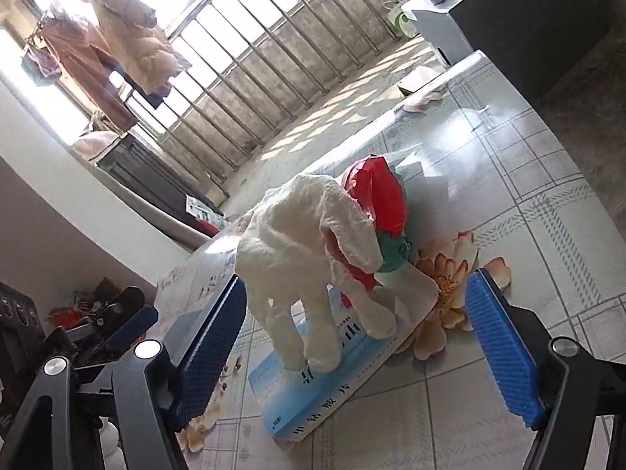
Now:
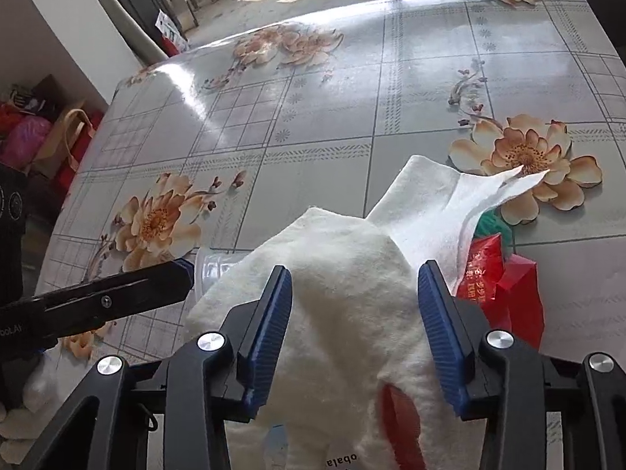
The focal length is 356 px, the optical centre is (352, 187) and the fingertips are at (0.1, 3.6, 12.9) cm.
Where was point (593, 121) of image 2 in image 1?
[502, 211]
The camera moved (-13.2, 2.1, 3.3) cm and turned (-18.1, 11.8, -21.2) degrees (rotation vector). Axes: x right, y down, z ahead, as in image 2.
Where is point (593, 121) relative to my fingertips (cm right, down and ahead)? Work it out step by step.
Same point in image 1: (502, 211)
Lens distortion: too large to triangulate
Depth by eye ≈ 23.2 cm
Right of the camera ≈ 19.3 cm
Down from the camera ≈ -5.3 cm
Offset = (right, down, depth) - fingertips = (19.3, -5.3, 23.2) - (0.1, 3.6, 12.9) = (19.2, -8.9, 10.3) cm
Between the fingers? no
